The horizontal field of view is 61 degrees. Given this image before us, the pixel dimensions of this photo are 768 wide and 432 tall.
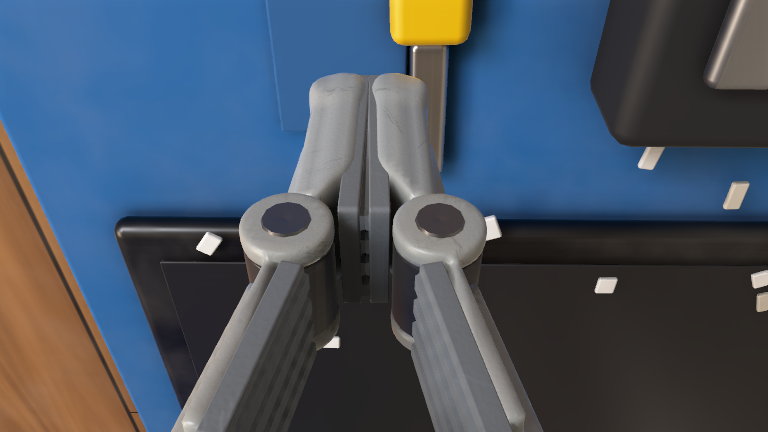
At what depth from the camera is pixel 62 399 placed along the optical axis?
0.41 meters

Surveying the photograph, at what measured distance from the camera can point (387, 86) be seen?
0.13 m

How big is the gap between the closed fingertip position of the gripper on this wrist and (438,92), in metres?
0.11

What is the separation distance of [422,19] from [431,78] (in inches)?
1.00

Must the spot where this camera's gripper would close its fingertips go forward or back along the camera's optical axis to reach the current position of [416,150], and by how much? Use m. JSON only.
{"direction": "back", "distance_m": 0.018}

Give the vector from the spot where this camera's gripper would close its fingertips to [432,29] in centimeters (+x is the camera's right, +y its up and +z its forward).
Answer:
(2.0, 5.1, 8.3)

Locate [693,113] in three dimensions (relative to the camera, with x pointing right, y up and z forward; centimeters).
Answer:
(10.2, 3.4, 21.3)

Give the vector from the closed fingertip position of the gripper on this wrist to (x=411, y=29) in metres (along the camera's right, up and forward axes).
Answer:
(0.013, 0.051, 0.083)

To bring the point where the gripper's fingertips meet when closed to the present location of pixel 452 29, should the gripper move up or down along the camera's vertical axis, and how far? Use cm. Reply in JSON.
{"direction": "up", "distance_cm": 5.1}

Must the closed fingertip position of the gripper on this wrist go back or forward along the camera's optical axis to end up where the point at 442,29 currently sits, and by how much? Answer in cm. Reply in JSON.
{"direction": "forward", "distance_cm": 8.3}

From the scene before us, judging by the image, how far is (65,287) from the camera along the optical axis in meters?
0.34

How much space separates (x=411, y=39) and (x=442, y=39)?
1.1cm

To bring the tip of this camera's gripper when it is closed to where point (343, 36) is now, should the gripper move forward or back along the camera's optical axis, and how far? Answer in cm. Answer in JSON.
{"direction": "forward", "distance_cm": 9.6}

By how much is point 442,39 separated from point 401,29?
15 millimetres

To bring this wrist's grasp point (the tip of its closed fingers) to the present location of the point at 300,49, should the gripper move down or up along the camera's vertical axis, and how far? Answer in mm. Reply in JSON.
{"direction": "up", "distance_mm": 48}

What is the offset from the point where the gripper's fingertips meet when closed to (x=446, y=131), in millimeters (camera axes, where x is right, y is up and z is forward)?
(29, 22, 127)

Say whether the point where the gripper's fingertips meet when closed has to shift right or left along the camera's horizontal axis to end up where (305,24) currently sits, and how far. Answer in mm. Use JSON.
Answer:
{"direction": "left", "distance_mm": 25}

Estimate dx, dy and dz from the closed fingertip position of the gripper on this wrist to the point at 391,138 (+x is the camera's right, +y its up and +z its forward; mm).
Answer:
(5, 2, -17)

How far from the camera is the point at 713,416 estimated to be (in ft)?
1.24

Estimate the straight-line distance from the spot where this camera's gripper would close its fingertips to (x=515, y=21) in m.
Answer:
0.12
